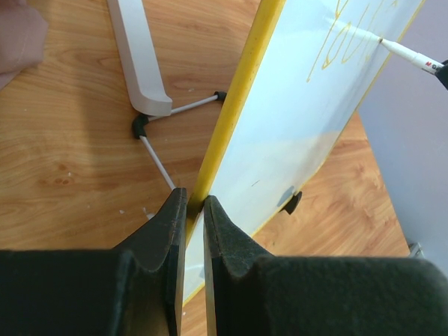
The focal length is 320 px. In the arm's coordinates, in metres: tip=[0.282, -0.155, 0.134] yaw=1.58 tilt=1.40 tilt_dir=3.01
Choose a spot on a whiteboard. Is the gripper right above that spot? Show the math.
Whiteboard: pixel (322, 58)
Going straight down, the gripper lands at: (86, 243)
Error right in the image: about 0.038 m
Error up in the image: about 0.072 m
Image right, in the arm's axes = (cos(yaw), sin(yaw)) = (cos(1.58), sin(1.58)) = (-0.009, 1.000)
Image up, in the arm's axes = (-sin(yaw), cos(yaw)) = (-1.000, -0.009)
Move = error right * image right + error up * image up = 0.038 * (-0.009, 1.000) + 0.072 * (-1.000, -0.009) = (-0.072, 0.037) m
New position = tip + move = (0.282, -0.155) + (-0.072, 0.037) = (0.210, -0.118) m
Length of the move = sqrt((-0.072)^2 + 0.037^2) = 0.081 m
Lined up (within 0.02 m)? 0.081 >= 0.02, so no
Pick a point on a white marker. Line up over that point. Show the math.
White marker: pixel (421, 60)
Going straight down, the gripper lands at: (86, 243)
Error right in the image: about 0.173 m
Error up in the image: about 0.144 m
Image right, in the arm's axes = (cos(yaw), sin(yaw)) = (cos(1.58), sin(1.58)) = (-0.009, 1.000)
Image up, in the arm's axes = (-sin(yaw), cos(yaw)) = (-1.000, -0.009)
Move = error right * image right + error up * image up = 0.173 * (-0.009, 1.000) + 0.144 * (-1.000, -0.009) = (-0.146, 0.172) m
New position = tip + move = (0.282, -0.155) + (-0.146, 0.172) = (0.136, 0.017) m
Length of the move = sqrt((-0.146)^2 + 0.172^2) = 0.226 m
Lined up to begin with (within 0.02 m)? 0.226 >= 0.02, so no
